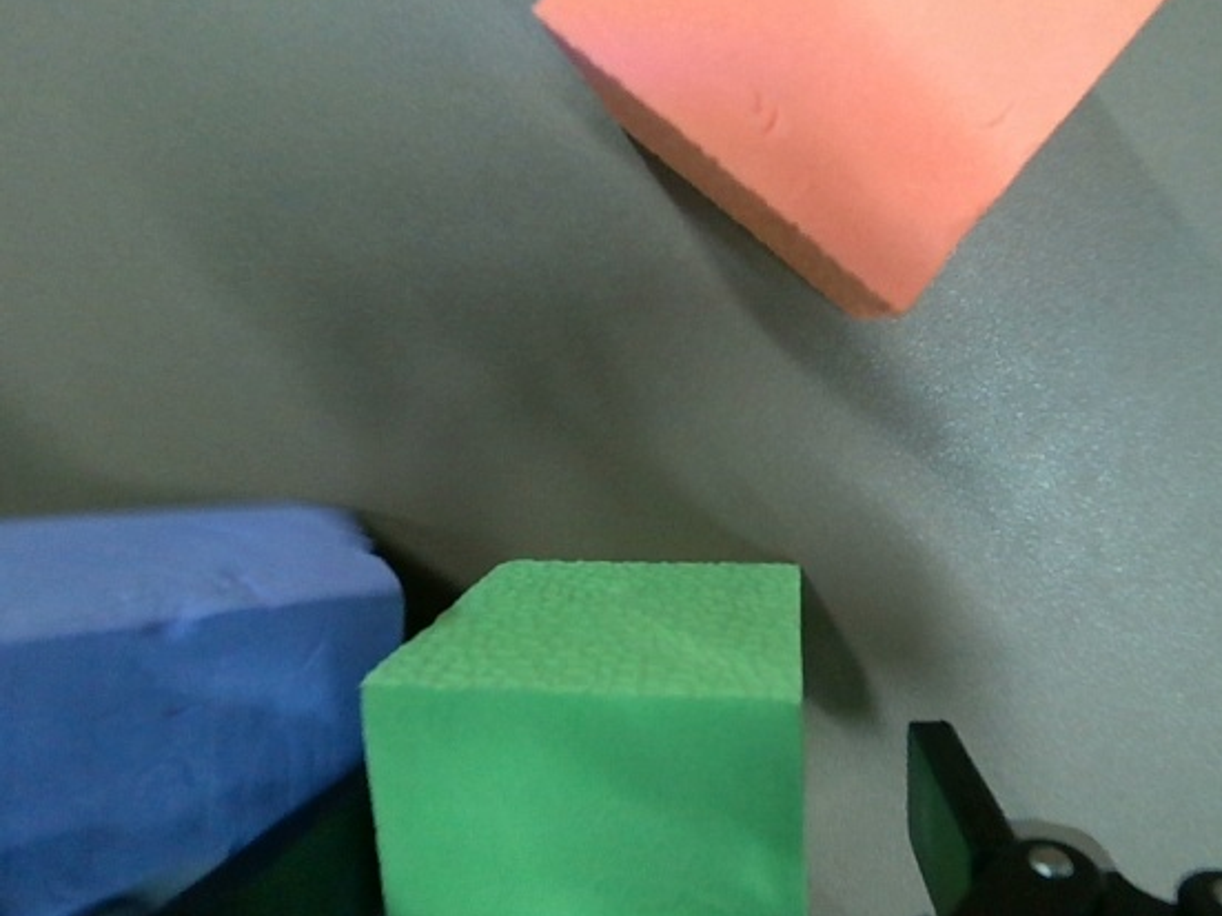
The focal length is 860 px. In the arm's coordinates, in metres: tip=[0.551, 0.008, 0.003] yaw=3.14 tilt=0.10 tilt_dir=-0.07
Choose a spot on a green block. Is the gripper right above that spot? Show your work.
Green block: at (584, 741)
Spot straight below the gripper: (658, 735)
Error right in the image ~ 0.000 m
Error up in the image ~ 0.026 m
Image right, in the arm's axes = (cos(yaw), sin(yaw)) = (cos(3.14), sin(3.14)) = (-1.000, 0.002)
Image up, in the arm's axes = (-sin(yaw), cos(yaw)) = (-0.002, -1.000)
Move = error right * image right + error up * image up = 0.000 * (-1.000, 0.002) + 0.026 * (-0.002, -1.000) = (0.000, -0.026) m
Target = tip + move = (0.551, 0.008) + (0.000, -0.026) = (0.551, -0.018) m
Length of the move = sqrt(0.000**2 + (-0.026)**2) = 0.026 m
Lined up (within 0.02 m)? 0.026 >= 0.02, so no
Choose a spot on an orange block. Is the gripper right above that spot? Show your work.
Orange block: at (850, 58)
Spot straight below the gripper: (658, 735)
Error right in the image ~ 0.033 m
Error up in the image ~ 0.108 m
Image right, in the arm's axes = (cos(yaw), sin(yaw)) = (cos(3.14), sin(3.14)) = (-1.000, 0.002)
Image up, in the arm's axes = (-sin(yaw), cos(yaw)) = (-0.002, -1.000)
Move = error right * image right + error up * image up = 0.033 * (-1.000, 0.002) + 0.108 * (-0.002, -1.000) = (-0.033, -0.108) m
Target = tip + move = (0.551, 0.008) + (-0.033, -0.108) = (0.518, -0.100) m
Length of the move = sqrt((-0.033)**2 + (-0.108)**2) = 0.113 m
Lined up (within 0.02 m)? 0.113 >= 0.02, so no
